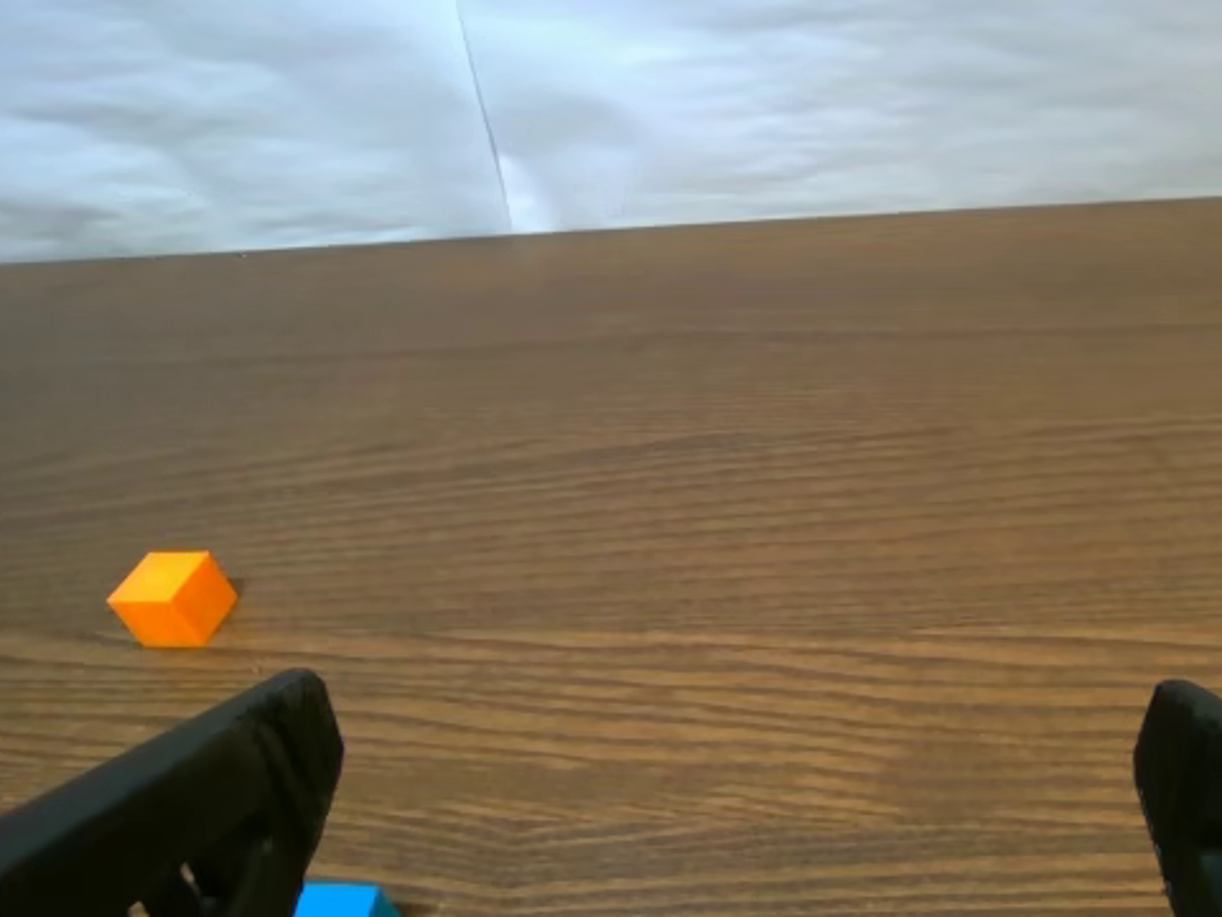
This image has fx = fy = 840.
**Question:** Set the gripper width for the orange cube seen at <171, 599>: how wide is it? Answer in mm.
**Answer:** 40

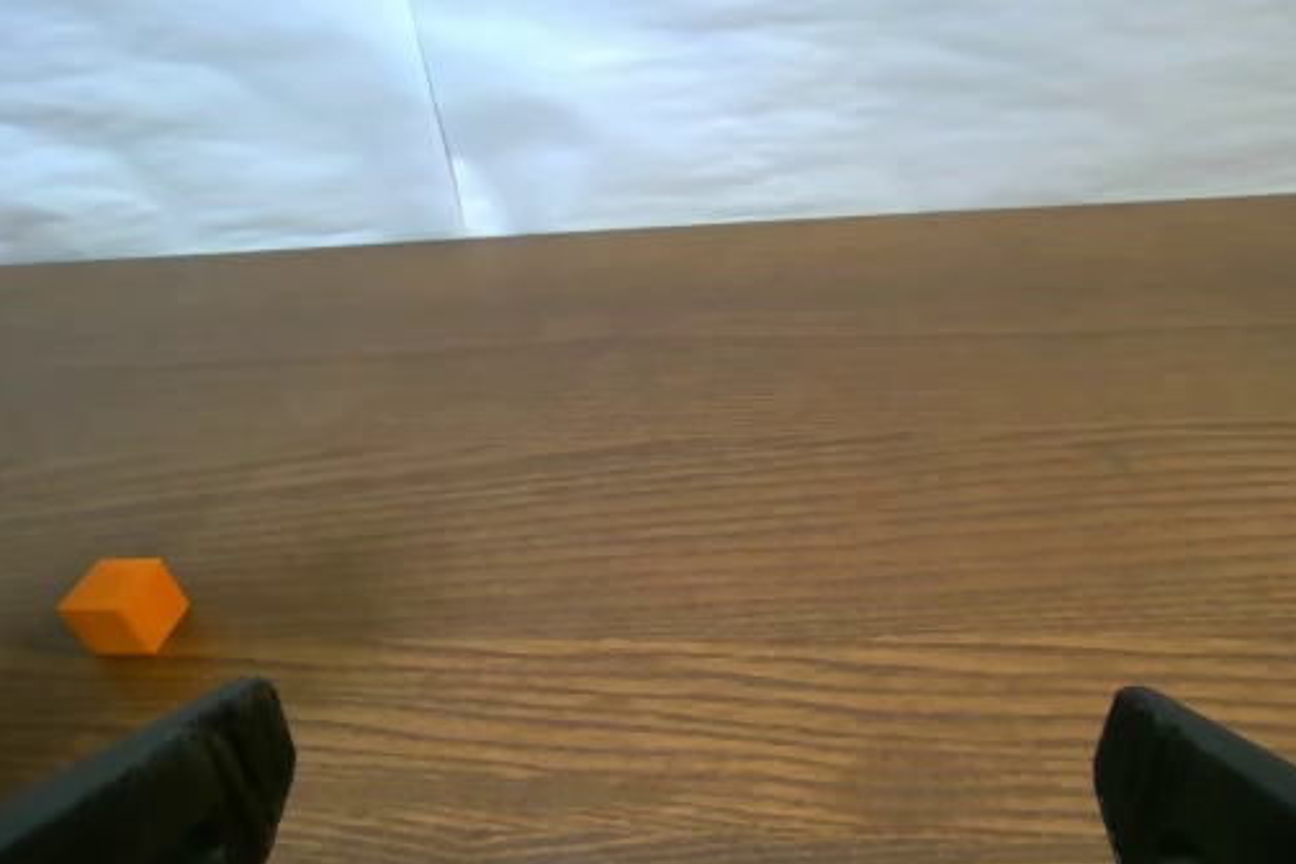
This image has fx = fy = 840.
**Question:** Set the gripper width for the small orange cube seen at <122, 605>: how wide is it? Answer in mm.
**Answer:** 41

